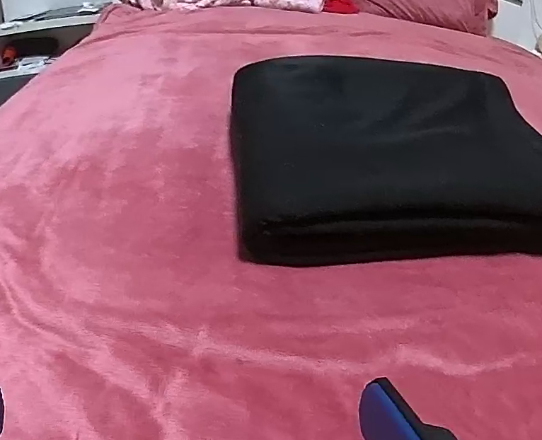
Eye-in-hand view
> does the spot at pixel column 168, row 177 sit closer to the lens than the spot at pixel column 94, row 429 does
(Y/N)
N
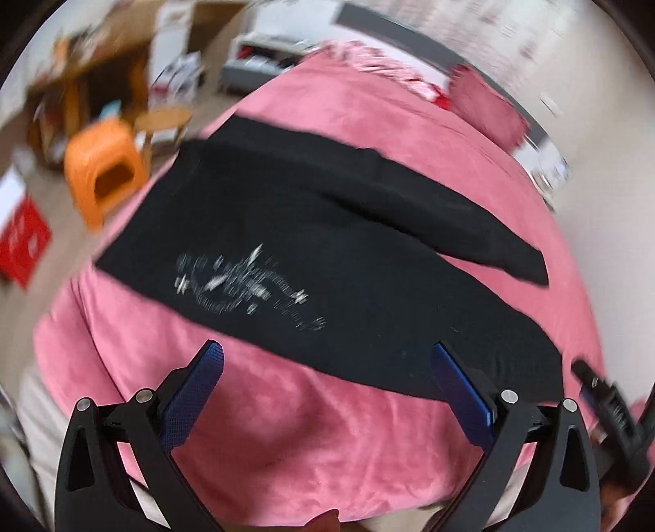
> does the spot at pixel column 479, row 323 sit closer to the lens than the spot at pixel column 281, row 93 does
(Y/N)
Y
